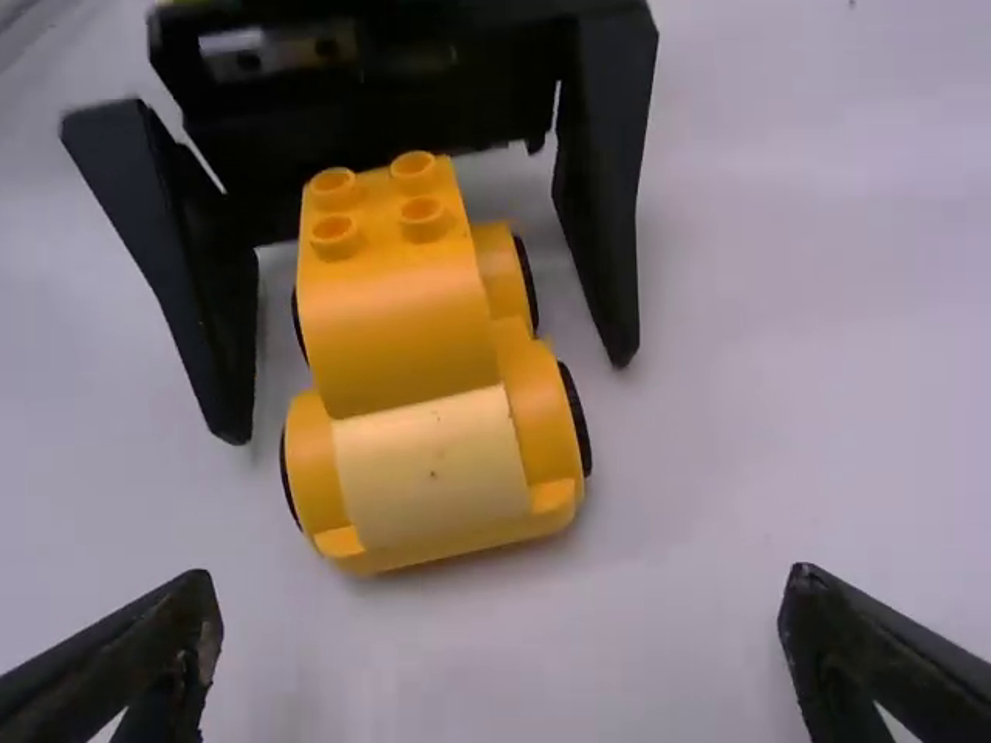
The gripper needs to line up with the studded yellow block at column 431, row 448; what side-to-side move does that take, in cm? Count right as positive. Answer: -1.3
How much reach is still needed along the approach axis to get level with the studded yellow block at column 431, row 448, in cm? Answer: 2.1
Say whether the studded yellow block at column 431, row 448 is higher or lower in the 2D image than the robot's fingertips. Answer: higher
